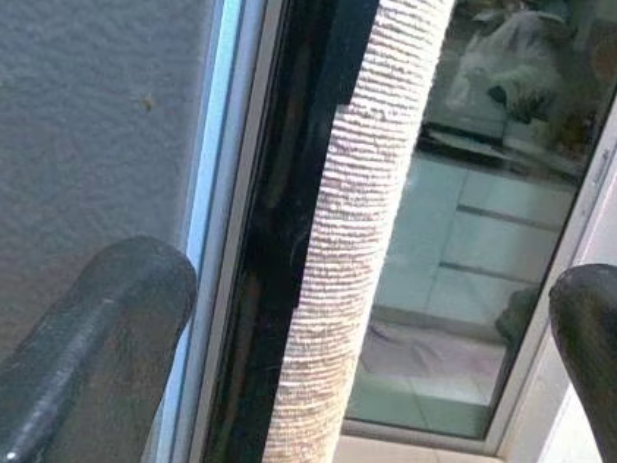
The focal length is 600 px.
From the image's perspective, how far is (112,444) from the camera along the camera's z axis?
71mm

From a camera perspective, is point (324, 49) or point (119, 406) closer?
point (119, 406)

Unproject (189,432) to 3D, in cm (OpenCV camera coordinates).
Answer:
(-2.4, 4.1, 12.2)

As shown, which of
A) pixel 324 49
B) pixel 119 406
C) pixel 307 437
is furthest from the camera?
pixel 307 437

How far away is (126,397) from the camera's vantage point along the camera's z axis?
7.6 cm

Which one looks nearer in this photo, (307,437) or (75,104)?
(75,104)

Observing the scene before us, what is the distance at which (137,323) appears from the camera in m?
0.082

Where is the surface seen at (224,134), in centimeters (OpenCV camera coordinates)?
(-1.4, -1.6, 10.0)

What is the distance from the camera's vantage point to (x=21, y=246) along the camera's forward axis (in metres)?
0.106

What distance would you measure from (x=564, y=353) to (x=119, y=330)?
2.68 inches

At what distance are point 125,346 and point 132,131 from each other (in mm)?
39

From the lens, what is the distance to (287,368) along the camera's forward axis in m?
0.120

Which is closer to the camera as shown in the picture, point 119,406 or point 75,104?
point 119,406

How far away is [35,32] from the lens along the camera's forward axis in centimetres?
9.3

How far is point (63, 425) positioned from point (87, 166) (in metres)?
0.052

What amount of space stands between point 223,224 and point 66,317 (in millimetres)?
38

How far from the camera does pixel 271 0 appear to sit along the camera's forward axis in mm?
93

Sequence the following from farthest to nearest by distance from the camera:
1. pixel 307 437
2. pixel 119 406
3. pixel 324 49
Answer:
pixel 307 437, pixel 324 49, pixel 119 406

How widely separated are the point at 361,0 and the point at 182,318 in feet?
0.195

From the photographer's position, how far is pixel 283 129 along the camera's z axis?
3.92 inches

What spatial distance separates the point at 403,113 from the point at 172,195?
45mm

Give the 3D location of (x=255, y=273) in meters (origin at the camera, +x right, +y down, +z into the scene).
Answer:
(-0.009, 0.008, 0.109)

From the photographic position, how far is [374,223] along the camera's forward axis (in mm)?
120
